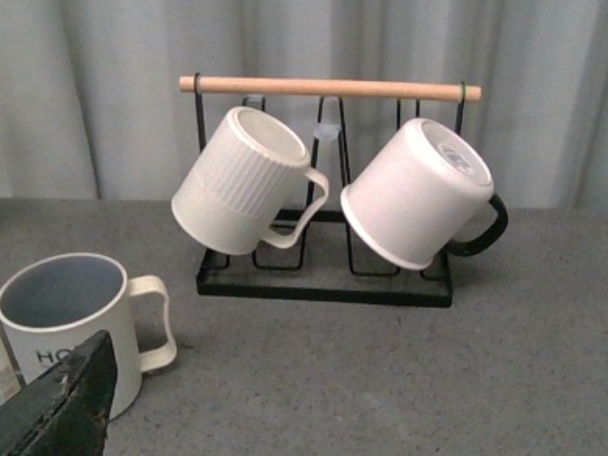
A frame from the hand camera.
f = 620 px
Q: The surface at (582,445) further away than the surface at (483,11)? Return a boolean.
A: False
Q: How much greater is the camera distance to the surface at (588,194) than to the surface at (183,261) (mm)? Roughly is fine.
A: 123 mm.
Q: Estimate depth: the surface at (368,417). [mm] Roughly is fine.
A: 443 mm.
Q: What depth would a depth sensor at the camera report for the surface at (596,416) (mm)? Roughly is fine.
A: 442 mm.
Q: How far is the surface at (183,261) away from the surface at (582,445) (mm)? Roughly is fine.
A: 371 mm.
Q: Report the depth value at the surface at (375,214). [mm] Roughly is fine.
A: 475 mm.
